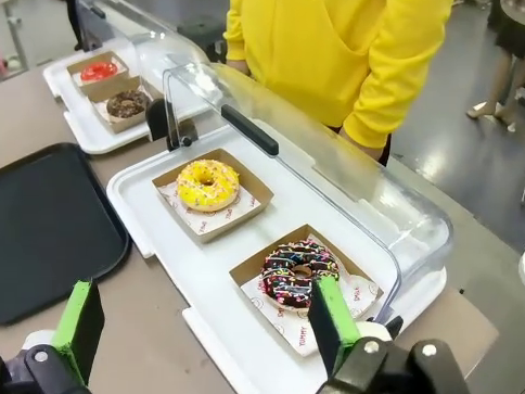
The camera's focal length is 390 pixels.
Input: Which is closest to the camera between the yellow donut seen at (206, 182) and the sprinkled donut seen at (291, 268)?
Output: sprinkled donut
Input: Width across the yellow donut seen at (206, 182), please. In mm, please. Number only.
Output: 90
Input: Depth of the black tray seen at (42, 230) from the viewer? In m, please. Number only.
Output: 0.577
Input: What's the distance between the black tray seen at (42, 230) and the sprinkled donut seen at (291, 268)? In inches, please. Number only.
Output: 15.5
